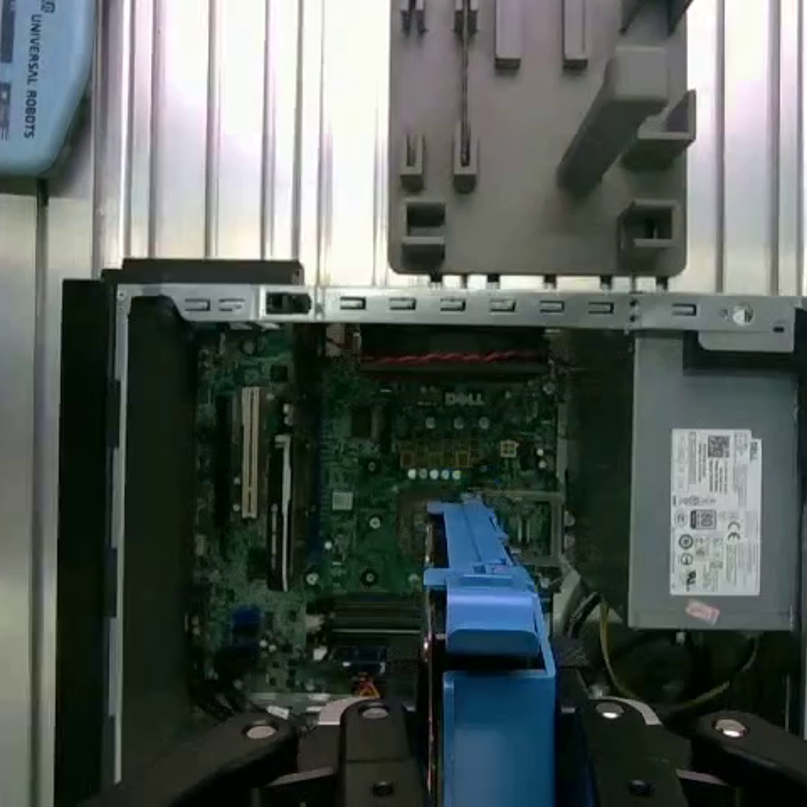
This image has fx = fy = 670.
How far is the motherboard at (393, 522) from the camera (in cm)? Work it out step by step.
True size: about 24.5 cm
Opposite edges: (196, 516), (562, 529)
Apparent size = sqrt((562 - 196)^2 + (529 - 516)^2) = 366 px
Distance from the camera = focal length * true size / apparent size = 670 * 24.5 / 366 = 44.8 cm
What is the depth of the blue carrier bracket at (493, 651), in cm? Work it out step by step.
True size: about 2.1 cm
Opposite edges: (448, 656), (550, 647)
Apparent size = sqrt((550 - 448)^2 + (656 - 647)^2) = 102 px
Distance from the camera = focal length * true size / apparent size = 670 * 2.1 / 102 = 13.8 cm
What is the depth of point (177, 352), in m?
0.400
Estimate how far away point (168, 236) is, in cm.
47.0
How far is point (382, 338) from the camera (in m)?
0.313
